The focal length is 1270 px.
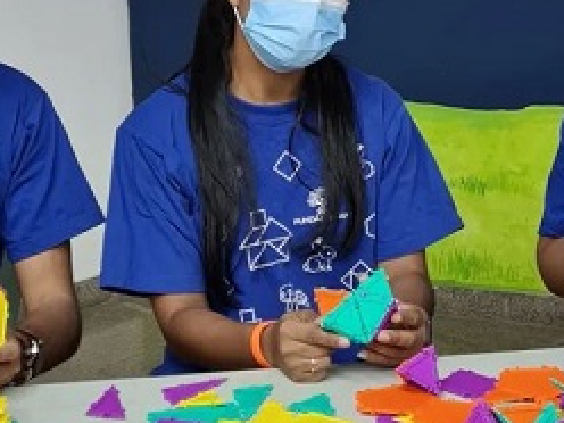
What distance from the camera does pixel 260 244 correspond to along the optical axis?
6.51 ft

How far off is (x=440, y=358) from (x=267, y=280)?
36cm

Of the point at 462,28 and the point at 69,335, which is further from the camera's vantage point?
the point at 462,28

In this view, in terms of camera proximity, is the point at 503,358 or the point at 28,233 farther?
the point at 28,233

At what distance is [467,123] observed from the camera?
367 centimetres

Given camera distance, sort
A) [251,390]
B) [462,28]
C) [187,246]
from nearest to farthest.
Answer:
1. [251,390]
2. [187,246]
3. [462,28]

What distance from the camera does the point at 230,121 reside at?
1985 millimetres

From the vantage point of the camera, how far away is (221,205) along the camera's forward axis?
1949 mm

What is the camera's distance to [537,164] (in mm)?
3555

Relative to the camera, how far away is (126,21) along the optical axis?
4342 mm

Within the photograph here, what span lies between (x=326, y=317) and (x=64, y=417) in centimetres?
35

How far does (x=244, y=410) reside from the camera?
1.56 m

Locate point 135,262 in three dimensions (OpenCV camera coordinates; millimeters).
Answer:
(-225, 79, 1960)

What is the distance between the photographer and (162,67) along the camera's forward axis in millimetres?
4331

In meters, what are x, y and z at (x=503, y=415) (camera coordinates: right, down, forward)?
(0.26, 0.24, 1.45)

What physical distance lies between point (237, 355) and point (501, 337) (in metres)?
1.95

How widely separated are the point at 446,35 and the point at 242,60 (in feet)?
5.73

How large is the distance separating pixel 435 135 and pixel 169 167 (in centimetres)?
188

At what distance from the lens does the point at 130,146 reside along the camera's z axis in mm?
2010

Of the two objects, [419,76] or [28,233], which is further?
[419,76]

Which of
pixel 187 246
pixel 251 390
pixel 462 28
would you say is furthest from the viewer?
pixel 462 28

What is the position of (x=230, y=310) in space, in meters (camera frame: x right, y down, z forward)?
(-0.08, 0.16, 2.00)

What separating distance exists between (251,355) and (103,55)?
8.65 ft
